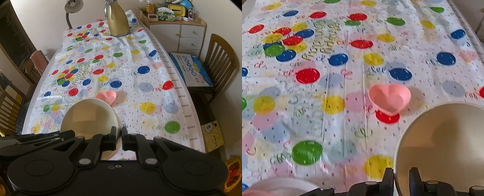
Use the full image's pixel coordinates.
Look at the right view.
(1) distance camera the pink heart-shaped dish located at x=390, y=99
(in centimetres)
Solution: 38.5 cm
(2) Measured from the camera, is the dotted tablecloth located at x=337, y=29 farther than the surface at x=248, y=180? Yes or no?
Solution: yes
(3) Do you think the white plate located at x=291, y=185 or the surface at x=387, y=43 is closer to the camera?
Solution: the white plate located at x=291, y=185
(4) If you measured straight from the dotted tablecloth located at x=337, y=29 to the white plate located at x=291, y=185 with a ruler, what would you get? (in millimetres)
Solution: 386 mm
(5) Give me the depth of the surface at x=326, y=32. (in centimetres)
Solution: 50.7 cm
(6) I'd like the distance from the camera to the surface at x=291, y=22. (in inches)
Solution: 21.1 in
